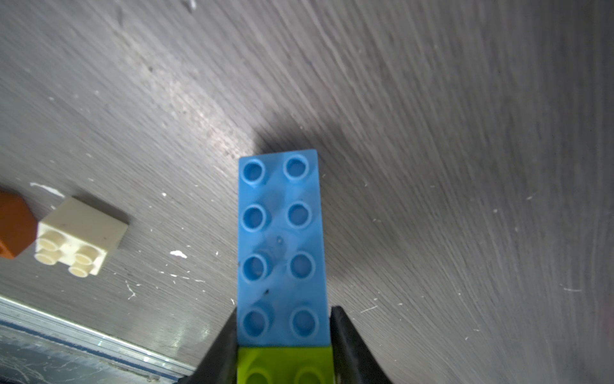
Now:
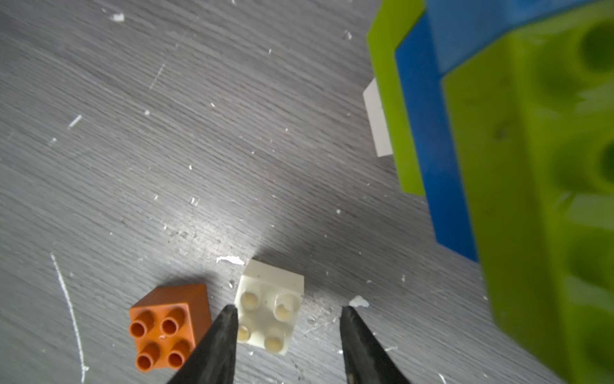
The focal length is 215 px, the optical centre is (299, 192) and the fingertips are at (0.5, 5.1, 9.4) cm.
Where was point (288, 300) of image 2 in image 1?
[89, 252]
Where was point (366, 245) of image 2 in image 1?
[189, 225]
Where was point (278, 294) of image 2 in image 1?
[79, 245]
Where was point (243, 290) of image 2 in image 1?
[41, 235]
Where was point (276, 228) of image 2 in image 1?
[96, 183]
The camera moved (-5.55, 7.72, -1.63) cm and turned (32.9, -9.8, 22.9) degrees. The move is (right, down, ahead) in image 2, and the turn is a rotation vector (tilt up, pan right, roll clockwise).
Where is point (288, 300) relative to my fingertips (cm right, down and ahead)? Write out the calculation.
In image 1: (89, 252)
Lens distortion: small
Corrected for the turn = (89, 252) rotated by (-32.9, 9.8, -22.9) degrees = (139, 524)
Disparity in y = 524 - 300 = 224 px
Pixels from centre = 524 - 192 = 332 px
Depth = (focal length * move down - pixels from centre * move ahead) / disparity = (215 * 7.72 - 332 * (-1.63)) / 224 = (1659.8 - (-541.16)) / 224 = 2200.96 / 224 = 9.8 cm
Right of the camera: about -0.5 cm
Down from the camera: about 4.6 cm
Offset = (right, down, depth) - fingertips = (-0.5, 4.6, 9.8) - (0.5, 5.1, 9.4) = (-1.0, -0.5, 0.4) cm
Would closing now pinch that exact spot? maybe
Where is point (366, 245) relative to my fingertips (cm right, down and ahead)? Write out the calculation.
In image 1: (189, 225)
Lens distortion: small
Corrected for the turn = (189, 225) rotated by (-32.9, 9.8, -22.9) degrees = (257, 423)
Disparity in y = 423 - 245 = 178 px
Pixels from centre = 423 - 192 = 231 px
Depth = (focal length * move down - pixels from centre * move ahead) / disparity = (215 * 7.72 - 231 * (-1.63)) / 178 = (1659.8 - (-376.53)) / 178 = 2036.33 / 178 = 11.4 cm
Right of the camera: about 3.6 cm
Down from the camera: about 2.6 cm
Offset = (right, down, depth) - fingertips = (3.6, 2.6, 11.4) - (0.5, 5.1, 9.4) = (3.1, -2.5, 2.0) cm
Would closing now pinch that exact spot? no
